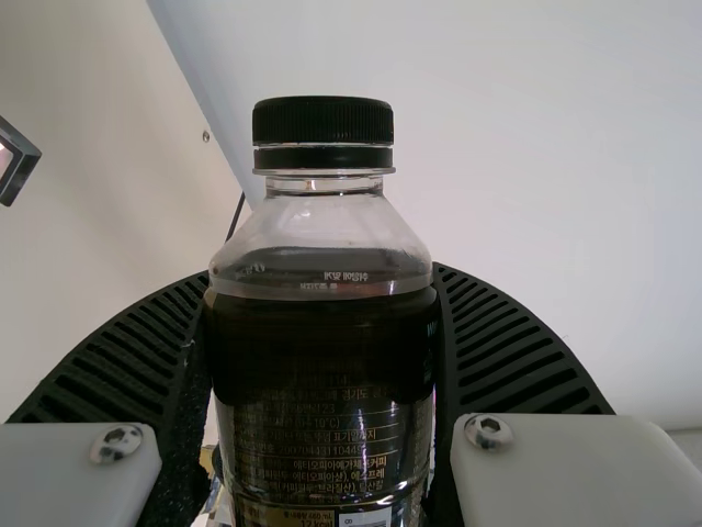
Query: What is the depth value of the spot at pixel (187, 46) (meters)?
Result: 0.549 m
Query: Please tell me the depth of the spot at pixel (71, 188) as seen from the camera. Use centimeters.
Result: 37.9 cm
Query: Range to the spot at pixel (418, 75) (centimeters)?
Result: 51.2 cm
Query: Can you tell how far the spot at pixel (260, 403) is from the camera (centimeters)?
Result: 9.7 cm
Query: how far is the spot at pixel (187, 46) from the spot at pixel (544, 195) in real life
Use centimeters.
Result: 53.2 cm
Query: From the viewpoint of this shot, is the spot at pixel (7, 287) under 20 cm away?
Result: no
